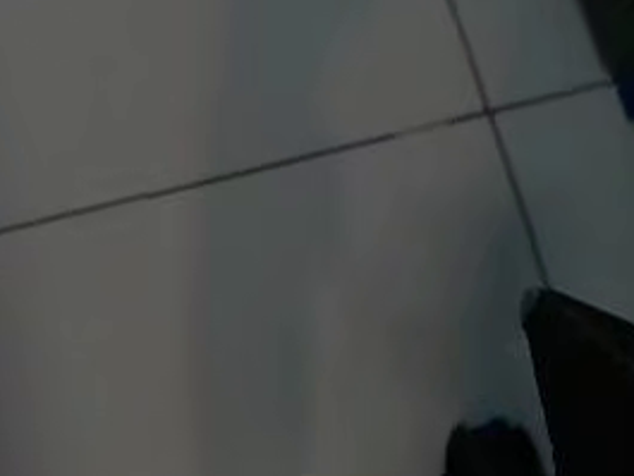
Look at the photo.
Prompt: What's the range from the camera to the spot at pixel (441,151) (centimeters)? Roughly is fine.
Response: roughly 75cm

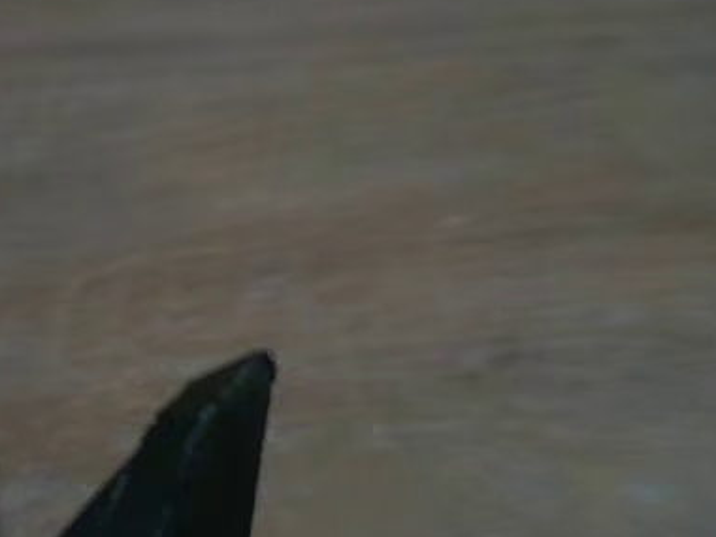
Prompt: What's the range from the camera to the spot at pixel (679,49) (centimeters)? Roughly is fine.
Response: roughly 35cm

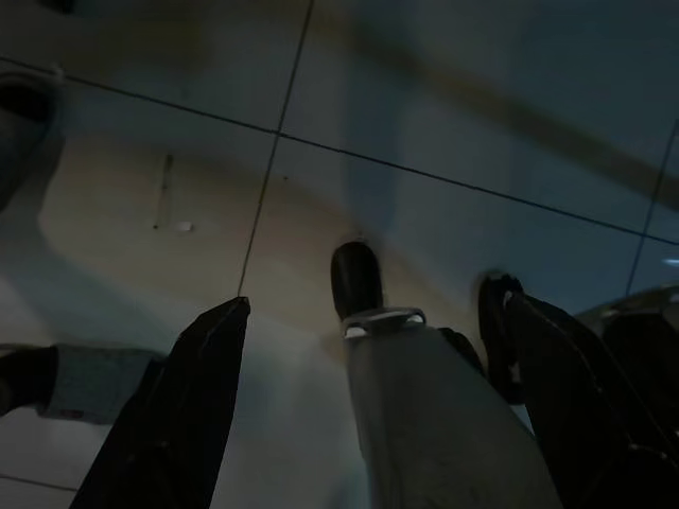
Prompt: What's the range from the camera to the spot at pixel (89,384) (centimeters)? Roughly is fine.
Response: roughly 57cm

